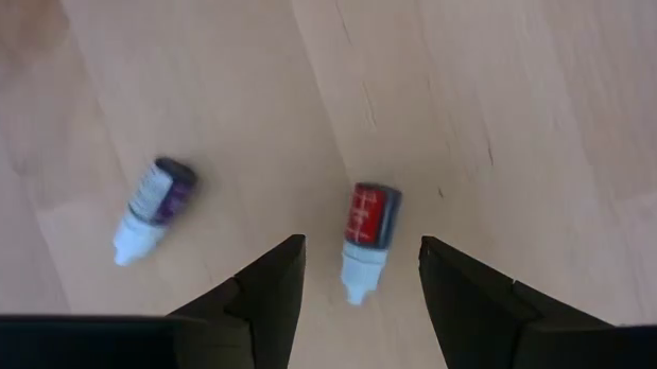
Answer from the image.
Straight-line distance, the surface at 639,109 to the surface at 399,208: 11 cm.
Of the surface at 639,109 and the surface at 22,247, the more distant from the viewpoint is the surface at 22,247.
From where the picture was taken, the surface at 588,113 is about 14 cm away.
